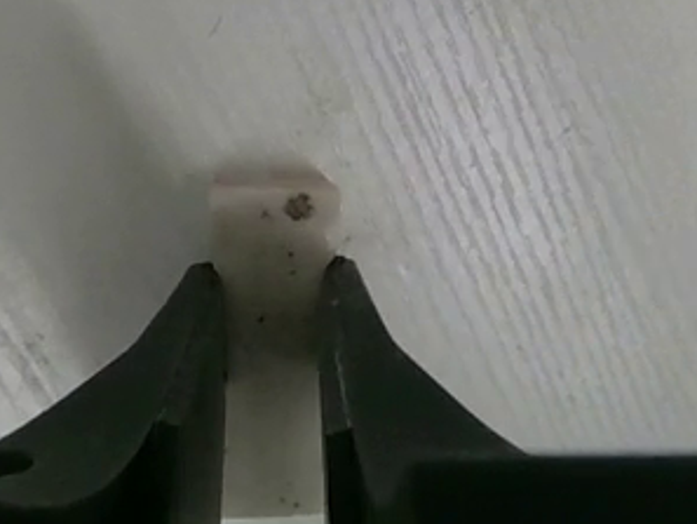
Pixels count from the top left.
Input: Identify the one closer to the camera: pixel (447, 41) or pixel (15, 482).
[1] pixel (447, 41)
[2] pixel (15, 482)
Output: 2
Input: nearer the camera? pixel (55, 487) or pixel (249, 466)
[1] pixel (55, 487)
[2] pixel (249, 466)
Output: 1
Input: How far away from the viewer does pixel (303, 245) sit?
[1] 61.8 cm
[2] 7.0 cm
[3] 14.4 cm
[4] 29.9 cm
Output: 3
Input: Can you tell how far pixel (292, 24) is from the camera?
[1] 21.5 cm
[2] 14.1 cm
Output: 2
